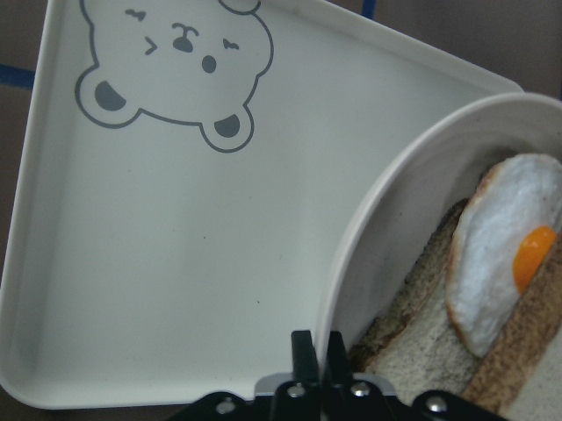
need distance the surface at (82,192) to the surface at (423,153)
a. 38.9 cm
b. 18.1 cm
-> b. 18.1 cm
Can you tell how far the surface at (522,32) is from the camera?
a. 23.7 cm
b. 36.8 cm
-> b. 36.8 cm
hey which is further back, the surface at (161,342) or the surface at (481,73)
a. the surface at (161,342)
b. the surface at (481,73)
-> b. the surface at (481,73)
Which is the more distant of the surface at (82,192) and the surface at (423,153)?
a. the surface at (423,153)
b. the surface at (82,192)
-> b. the surface at (82,192)
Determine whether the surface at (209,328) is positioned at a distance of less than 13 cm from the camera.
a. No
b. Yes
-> a. No
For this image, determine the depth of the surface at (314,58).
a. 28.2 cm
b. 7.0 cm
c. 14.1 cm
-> a. 28.2 cm
